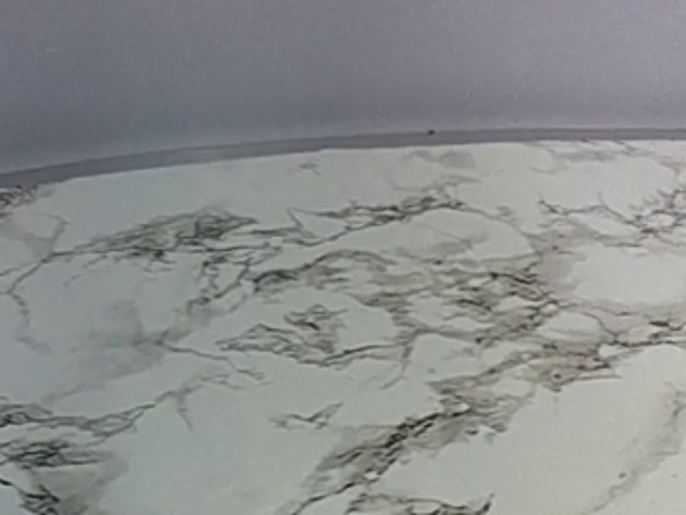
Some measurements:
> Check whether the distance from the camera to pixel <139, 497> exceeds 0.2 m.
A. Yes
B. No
A
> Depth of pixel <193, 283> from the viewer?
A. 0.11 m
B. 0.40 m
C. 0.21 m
B
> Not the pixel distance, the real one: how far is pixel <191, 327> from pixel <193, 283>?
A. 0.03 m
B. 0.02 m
A
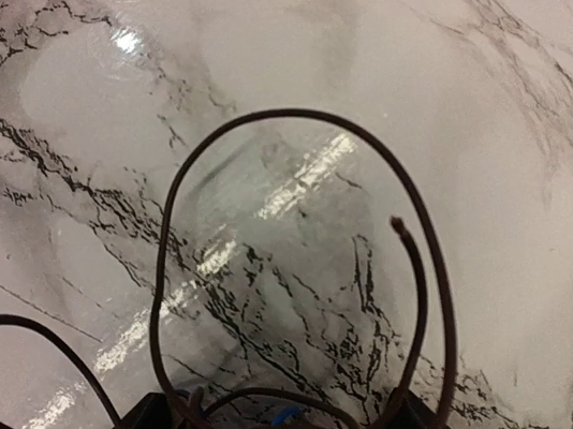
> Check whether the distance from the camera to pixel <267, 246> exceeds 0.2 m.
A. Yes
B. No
B
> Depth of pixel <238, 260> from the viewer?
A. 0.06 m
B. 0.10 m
B
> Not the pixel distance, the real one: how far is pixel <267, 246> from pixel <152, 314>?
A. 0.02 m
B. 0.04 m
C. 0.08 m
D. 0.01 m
B
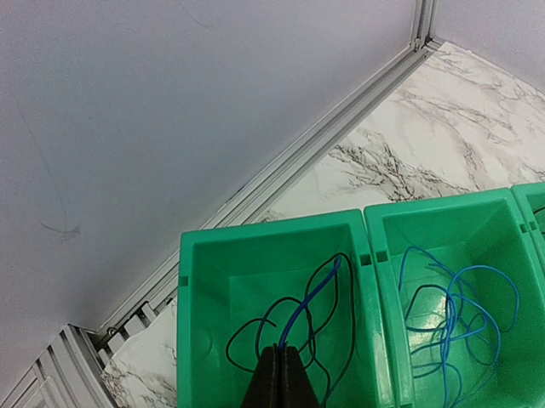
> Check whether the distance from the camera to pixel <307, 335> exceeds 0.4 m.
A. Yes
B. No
B
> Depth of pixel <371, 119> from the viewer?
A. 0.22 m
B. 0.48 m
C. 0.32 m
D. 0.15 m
C
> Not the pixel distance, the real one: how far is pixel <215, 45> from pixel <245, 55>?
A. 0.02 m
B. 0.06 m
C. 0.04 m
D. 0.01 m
C
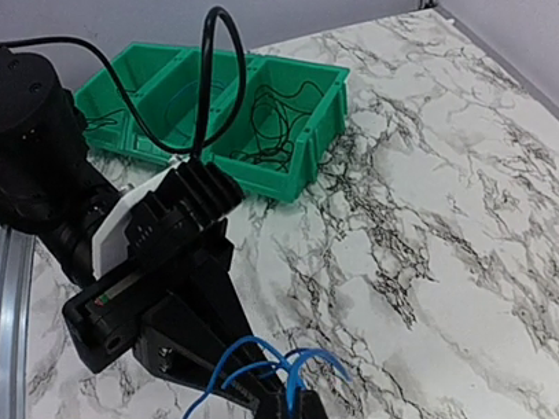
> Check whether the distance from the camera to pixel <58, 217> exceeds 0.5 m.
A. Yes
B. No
B
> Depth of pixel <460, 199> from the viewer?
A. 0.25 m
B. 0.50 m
B
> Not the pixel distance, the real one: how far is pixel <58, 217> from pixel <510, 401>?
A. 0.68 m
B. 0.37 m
B
